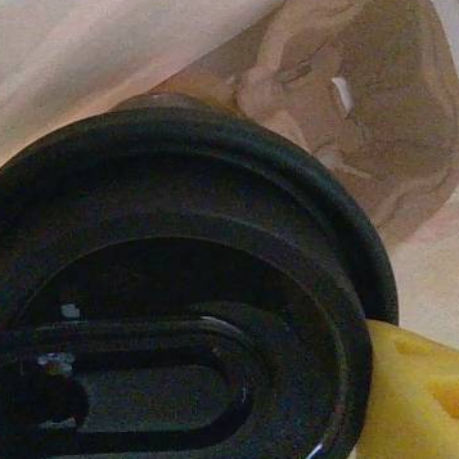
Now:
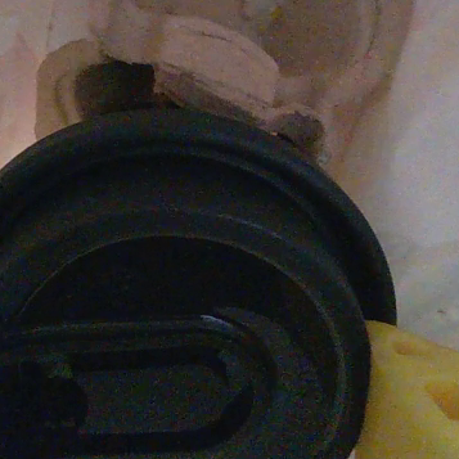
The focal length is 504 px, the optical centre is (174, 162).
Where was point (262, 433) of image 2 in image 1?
moved
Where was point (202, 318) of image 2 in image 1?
moved
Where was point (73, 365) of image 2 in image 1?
moved
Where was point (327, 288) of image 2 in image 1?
on the gripper
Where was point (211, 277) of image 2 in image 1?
moved
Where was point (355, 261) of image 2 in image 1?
on the gripper
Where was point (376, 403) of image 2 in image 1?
on the gripper
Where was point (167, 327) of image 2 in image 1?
moved
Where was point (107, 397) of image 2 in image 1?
moved
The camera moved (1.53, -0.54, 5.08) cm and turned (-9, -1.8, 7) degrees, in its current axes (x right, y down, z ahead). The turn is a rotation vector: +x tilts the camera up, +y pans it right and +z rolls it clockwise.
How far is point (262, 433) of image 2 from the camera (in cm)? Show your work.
Match in image 1: it moved, so can't triangulate
Depth by eye ≈ 8.2 cm
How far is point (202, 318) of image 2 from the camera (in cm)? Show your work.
Match in image 1: it moved, so can't triangulate
Depth by eye ≈ 7.8 cm
